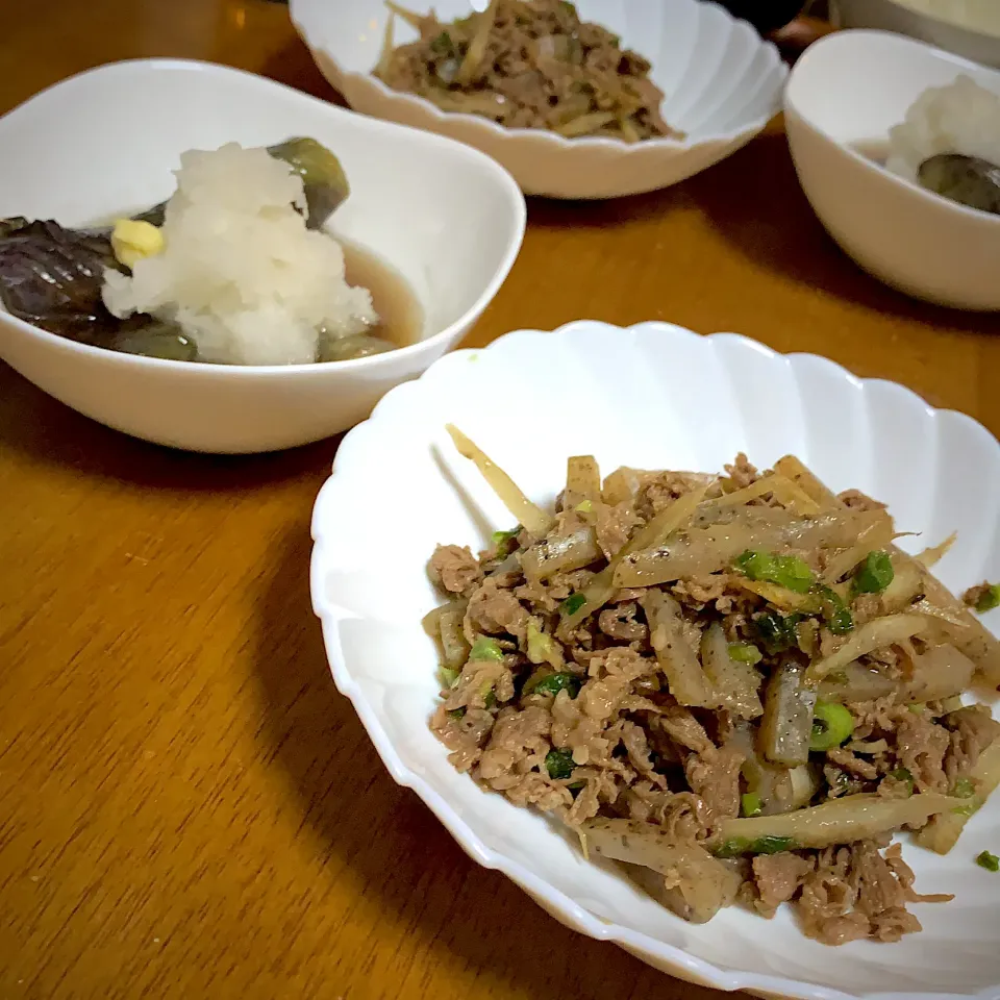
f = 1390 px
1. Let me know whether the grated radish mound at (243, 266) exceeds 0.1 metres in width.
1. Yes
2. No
2.
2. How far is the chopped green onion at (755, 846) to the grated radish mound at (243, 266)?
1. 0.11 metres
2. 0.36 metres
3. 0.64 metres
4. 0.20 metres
4.
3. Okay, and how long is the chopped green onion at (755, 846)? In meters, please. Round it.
0.02 metres
